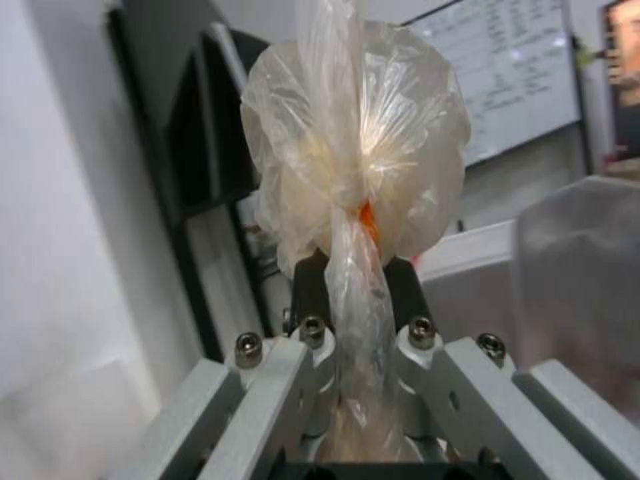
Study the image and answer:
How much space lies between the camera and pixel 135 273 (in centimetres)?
77.0

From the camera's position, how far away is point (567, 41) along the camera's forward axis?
2159mm

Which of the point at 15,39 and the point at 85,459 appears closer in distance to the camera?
the point at 15,39

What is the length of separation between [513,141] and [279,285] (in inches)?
72.21

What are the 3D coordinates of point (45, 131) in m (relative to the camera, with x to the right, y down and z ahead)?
(-0.574, -0.174, 0.663)

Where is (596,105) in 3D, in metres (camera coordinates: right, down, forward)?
(1.911, -0.718, 2.222)

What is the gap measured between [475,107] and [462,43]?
13.27 inches

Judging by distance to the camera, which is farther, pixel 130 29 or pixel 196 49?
pixel 196 49

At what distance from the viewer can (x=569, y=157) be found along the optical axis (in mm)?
2452

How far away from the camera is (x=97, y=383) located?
0.709m

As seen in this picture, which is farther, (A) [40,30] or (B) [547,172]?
(B) [547,172]

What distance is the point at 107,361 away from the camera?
2.416 feet

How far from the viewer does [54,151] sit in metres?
0.669

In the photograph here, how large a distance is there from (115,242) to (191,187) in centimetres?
19.4

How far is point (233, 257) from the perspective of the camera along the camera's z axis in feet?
4.080

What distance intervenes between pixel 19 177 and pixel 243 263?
742 mm

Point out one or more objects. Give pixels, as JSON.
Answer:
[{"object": "clear bag", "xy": [354, 153]}]

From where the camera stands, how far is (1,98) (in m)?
0.654
